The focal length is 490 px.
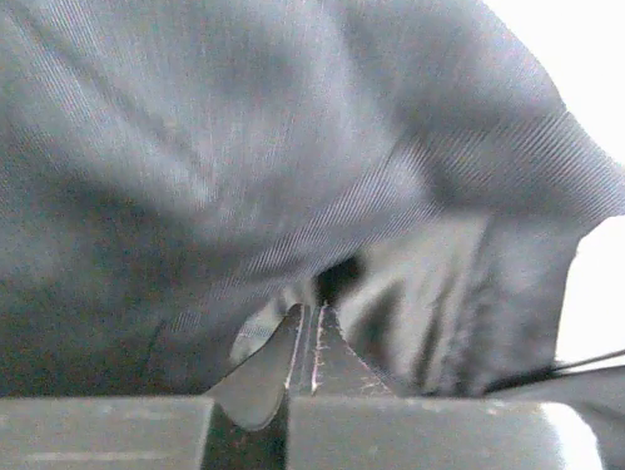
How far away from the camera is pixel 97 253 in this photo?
135mm

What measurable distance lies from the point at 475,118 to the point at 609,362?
0.100 m

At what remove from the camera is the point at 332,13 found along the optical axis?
12.3cm

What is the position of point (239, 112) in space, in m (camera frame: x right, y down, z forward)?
(-0.018, -0.031, 0.128)

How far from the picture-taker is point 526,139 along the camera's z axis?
5.68 inches

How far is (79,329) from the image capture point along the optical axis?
0.473ft

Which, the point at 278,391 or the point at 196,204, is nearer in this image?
the point at 278,391

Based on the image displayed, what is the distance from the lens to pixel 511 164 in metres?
0.151

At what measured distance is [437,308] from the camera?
188mm

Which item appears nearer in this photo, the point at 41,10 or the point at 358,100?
the point at 41,10

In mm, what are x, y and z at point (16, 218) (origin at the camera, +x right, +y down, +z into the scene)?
(-72, -4, 122)

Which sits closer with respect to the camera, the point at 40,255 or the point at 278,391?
the point at 278,391

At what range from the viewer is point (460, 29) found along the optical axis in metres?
0.129

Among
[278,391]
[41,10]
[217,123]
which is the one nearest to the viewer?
[278,391]

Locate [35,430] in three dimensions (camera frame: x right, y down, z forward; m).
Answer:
(-0.018, 0.013, 0.033)

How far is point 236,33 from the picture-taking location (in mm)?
116

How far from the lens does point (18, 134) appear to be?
11.4 cm

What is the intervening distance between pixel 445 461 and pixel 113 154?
11.2 cm

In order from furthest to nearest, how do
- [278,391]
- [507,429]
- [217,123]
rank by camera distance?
1. [217,123]
2. [278,391]
3. [507,429]

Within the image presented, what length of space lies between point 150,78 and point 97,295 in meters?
0.064

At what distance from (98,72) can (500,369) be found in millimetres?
164

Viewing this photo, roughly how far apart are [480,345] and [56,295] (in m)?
0.145
